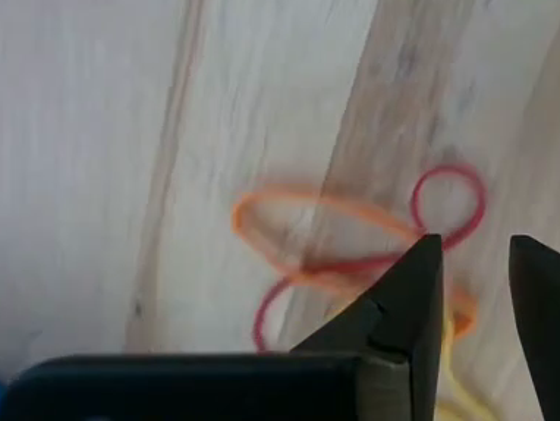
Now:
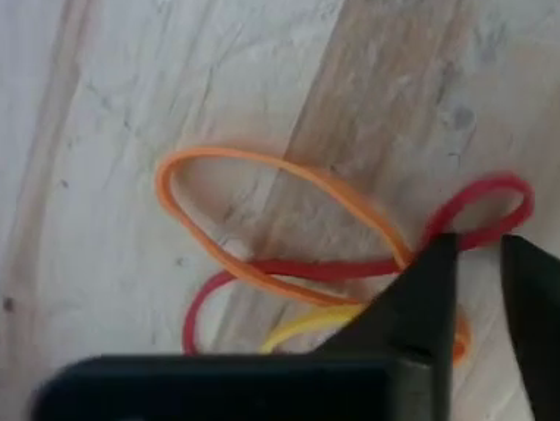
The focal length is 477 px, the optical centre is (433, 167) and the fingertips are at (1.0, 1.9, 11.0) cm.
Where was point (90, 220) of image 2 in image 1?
[189, 247]
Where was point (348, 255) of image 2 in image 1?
[375, 257]
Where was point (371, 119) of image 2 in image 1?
[382, 158]
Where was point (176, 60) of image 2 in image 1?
[243, 128]
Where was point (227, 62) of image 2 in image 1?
[278, 125]
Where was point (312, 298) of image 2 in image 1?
[352, 290]
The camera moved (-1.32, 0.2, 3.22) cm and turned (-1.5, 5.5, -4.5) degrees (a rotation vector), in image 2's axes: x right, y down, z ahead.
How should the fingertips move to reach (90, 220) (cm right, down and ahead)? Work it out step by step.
Same point in image 1: (189, 247)
Lens distortion: small
Corrected for the turn = (189, 247) rotated by (1.5, -5.5, 4.5) degrees = (124, 216)
Shift in x = 124 - 90 = 34 px
Pixels from centre = 124 - 433 = -309 px
Depth = (focal length * move right - pixels from centre * move ahead) / shift = (477 * (-1.32) - (-309) * 3.22) / 34 = (-629.64 - (-994.98)) / 34 = 365.34 / 34 = 10.7 cm
Right of the camera = (x - centre x) * depth / focal length = (90 - 433) * 10.7 / 477 = -7.7 cm
Down from the camera = (y - centre y) * depth / focal length = (220 - 167) * 10.7 / 477 = 1.2 cm
From the fingertips = (right, down, depth) - fingertips = (-7.7, 1.2, 10.7) - (1.0, 1.9, 11.0) = (-8.7, -0.7, -0.3) cm
Between the fingers? no
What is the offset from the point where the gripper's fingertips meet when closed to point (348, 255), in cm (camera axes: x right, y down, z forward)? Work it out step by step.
Same point in image 1: (375, 257)
Lens distortion: small
Corrected for the turn = (375, 257) rotated by (1.5, -5.5, 4.5) degrees = (322, 239)
Shift in x = 322 - 348 = -26 px
Pixels from centre = 322 - 433 = -111 px
Depth = (focal length * move right - pixels from centre * move ahead) / shift = (477 * (-1.32) - (-111) * 3.22) / (-26) = (-629.64 - (-357.42)) / (-26) = -272.22 / (-26) = 10.5 cm
Right of the camera = (x - centre x) * depth / focal length = (348 - 433) * 10.5 / 477 = -1.9 cm
Down from the camera = (y - centre y) * depth / focal length = (255 - 167) * 10.5 / 477 = 1.9 cm
From the fingertips = (right, down, depth) - fingertips = (-1.9, 1.9, 10.5) - (1.0, 1.9, 11.0) = (-2.9, 0.0, -0.5) cm
Between the fingers? maybe
